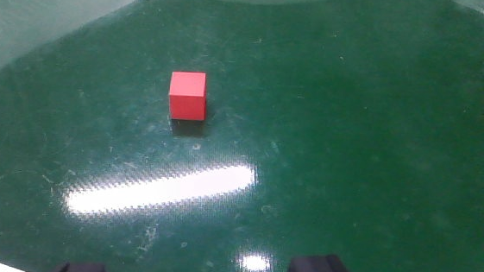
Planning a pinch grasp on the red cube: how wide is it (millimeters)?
The span of the red cube from edge to edge is 37mm.
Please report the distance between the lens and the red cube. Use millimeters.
In camera coordinates, the red cube has a depth of 418mm.
